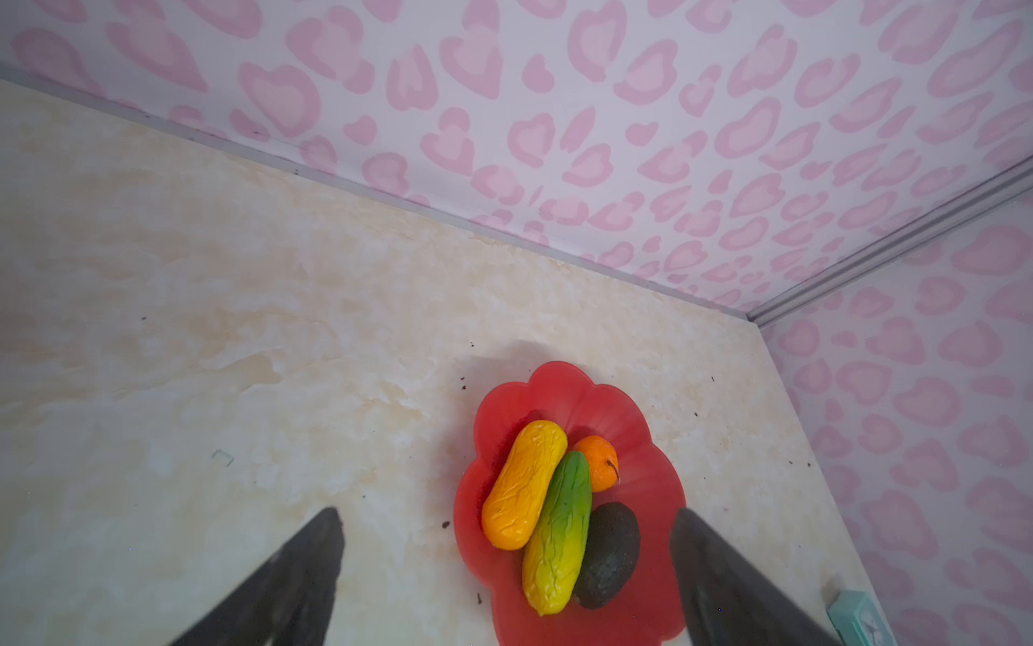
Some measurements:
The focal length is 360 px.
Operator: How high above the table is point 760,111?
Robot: around 26.2 cm
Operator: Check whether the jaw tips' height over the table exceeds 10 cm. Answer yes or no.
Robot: yes
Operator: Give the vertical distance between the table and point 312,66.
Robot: around 9.7 cm
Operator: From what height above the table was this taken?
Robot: around 33.7 cm
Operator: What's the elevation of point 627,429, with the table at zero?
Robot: around 3.7 cm
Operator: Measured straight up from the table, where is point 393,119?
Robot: around 7.9 cm
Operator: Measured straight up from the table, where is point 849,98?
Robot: around 31.5 cm
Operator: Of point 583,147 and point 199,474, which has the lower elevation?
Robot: point 199,474
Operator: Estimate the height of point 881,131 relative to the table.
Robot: around 31.4 cm
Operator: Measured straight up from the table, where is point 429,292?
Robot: around 0.0 cm
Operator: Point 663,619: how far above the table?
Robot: around 4.5 cm
